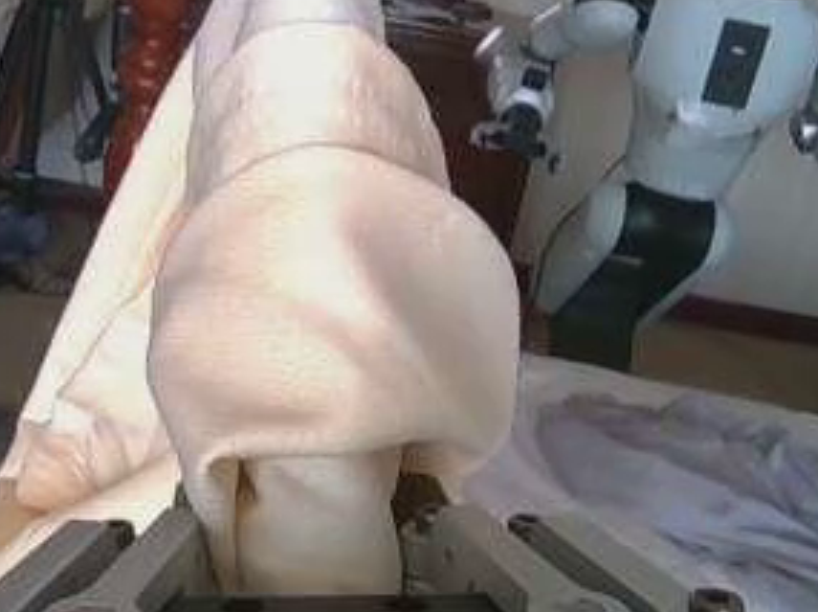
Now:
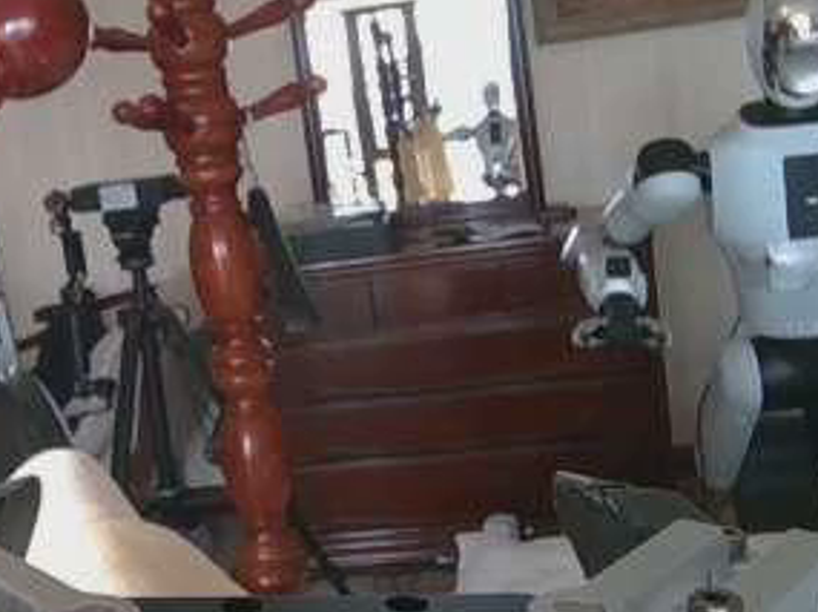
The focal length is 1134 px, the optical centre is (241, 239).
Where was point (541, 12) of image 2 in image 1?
out of view
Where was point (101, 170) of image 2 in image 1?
out of view
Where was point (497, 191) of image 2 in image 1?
out of view
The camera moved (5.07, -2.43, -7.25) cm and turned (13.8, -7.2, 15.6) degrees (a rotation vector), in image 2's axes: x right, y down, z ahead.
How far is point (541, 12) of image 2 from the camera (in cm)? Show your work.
In image 1: out of view, so can't triangulate
Depth: about 339.8 cm
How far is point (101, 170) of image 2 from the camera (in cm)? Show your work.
In image 1: out of view, so can't triangulate
Depth: about 363.5 cm
